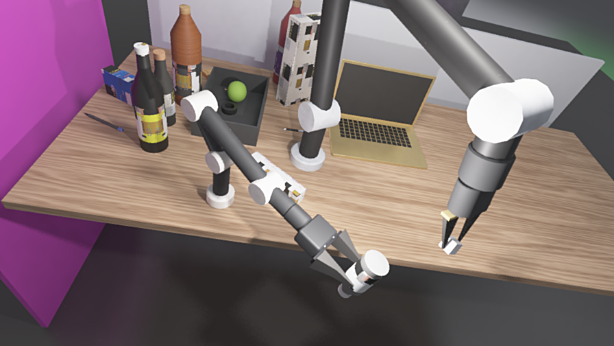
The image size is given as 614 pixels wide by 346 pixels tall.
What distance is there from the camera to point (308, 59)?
117.5cm

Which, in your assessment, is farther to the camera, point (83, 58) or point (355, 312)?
point (355, 312)

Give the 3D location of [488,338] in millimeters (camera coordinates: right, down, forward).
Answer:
(855, 778, 1618)

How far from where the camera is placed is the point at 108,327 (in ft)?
4.352

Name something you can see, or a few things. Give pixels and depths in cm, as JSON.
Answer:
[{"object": "bottle", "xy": [149, 104], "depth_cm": 86.0}, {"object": "pen", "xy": [104, 122], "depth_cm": 100.5}, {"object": "laptop", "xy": [379, 114], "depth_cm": 128.1}]

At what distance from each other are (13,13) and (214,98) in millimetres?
607

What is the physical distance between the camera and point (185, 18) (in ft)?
3.168

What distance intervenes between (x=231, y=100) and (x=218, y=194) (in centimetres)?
47.1

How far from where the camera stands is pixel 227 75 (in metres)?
1.234

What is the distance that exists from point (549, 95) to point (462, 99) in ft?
4.094

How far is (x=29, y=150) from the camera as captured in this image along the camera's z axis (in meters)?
1.022

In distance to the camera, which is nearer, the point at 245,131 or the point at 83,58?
the point at 245,131

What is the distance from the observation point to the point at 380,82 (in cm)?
119.9

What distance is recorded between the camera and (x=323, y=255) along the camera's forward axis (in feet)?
2.169

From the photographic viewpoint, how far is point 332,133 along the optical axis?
1.190 meters

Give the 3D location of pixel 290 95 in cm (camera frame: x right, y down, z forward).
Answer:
(-6.0, -28.0, 123.9)

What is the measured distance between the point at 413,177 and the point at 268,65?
0.853 metres

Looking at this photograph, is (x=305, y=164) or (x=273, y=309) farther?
(x=273, y=309)
